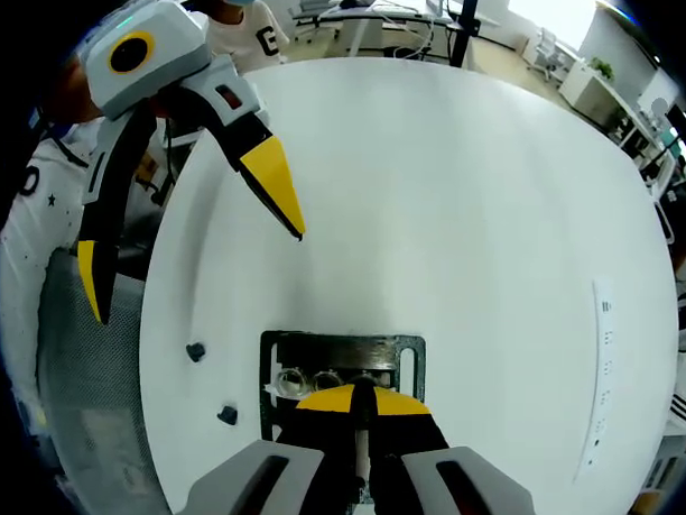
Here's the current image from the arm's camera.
the spot at (284, 181) or the spot at (444, 459) farther away:
the spot at (284, 181)
depth to the spot at (398, 359):
14.3 cm
nearest pick (the spot at (348, 401), the spot at (304, 128)):
the spot at (348, 401)
true distance the spot at (398, 359) to the spot at (348, 401):
6.8 cm
estimated depth of the spot at (238, 97):
9.6 cm
the spot at (294, 250) distance from lens:
22.0 cm
